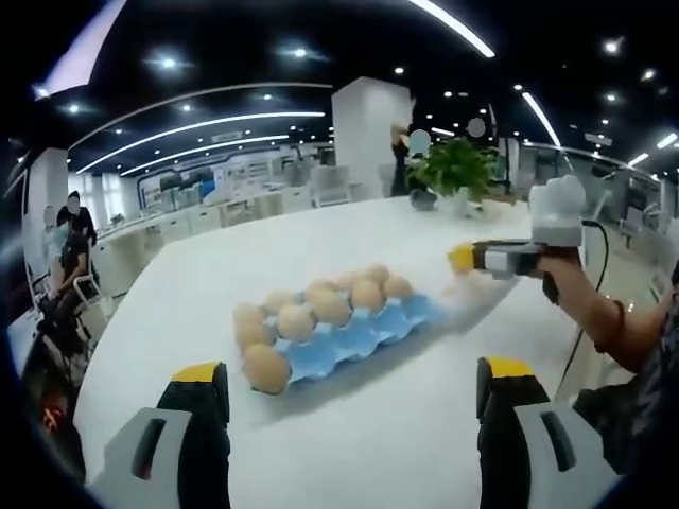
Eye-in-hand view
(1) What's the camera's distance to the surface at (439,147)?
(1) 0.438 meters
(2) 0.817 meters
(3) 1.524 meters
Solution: 2
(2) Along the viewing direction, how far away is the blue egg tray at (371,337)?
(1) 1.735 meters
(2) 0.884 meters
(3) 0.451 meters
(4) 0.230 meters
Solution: 4
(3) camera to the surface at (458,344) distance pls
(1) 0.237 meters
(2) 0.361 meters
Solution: 1
